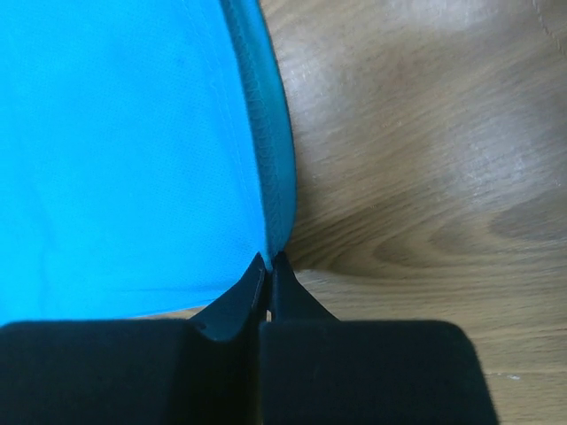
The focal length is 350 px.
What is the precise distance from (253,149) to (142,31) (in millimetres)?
63

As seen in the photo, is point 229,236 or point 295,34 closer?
point 295,34

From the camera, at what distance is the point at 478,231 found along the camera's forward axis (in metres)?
0.122

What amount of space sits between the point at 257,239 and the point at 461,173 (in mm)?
82

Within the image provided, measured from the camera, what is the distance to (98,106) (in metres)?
0.153

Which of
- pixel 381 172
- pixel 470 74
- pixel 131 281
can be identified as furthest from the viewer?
pixel 131 281

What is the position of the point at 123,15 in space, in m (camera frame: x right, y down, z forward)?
(-0.063, -0.077, 0.133)

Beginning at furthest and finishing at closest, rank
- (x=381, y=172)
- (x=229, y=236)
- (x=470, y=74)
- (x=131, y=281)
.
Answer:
1. (x=131, y=281)
2. (x=229, y=236)
3. (x=381, y=172)
4. (x=470, y=74)

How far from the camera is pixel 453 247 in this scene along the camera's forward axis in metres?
0.128

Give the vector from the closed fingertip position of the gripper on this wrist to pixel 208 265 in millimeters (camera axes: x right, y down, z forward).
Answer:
(-31, 5, 17)

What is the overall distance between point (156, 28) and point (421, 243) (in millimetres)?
129

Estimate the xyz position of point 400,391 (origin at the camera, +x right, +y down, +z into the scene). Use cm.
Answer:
(1.0, 1.5, 3.0)

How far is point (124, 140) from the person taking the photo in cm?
15.5

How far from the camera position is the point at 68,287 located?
0.685ft

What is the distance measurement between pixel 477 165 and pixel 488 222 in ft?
0.070

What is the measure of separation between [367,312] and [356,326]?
12.4cm

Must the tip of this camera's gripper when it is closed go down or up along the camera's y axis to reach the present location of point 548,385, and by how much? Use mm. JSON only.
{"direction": "down", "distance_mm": 48}

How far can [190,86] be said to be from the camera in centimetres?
13.5

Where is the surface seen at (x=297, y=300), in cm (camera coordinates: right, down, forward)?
(0.3, 2.3, 9.2)

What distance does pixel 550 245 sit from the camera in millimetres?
117

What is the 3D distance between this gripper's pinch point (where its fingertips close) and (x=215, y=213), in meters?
0.032

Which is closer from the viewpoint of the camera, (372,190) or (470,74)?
(470,74)

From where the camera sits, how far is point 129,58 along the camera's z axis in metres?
0.139

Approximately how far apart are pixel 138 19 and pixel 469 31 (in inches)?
4.58

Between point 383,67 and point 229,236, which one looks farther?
point 229,236

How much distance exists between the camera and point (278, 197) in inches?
5.38

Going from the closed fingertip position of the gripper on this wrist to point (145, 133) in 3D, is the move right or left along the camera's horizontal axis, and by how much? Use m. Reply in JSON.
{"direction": "left", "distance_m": 0.055}
